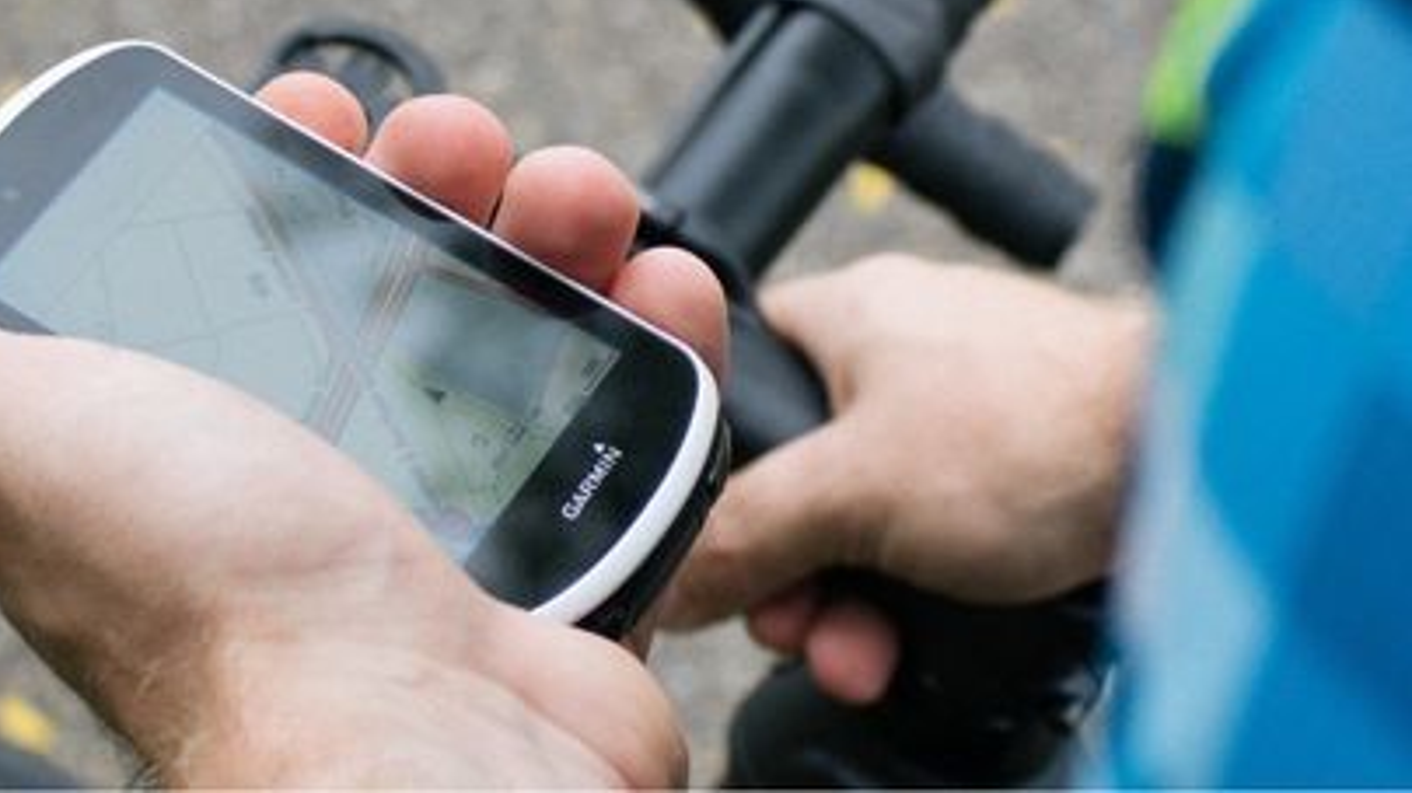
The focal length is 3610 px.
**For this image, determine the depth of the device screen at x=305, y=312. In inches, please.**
19.3

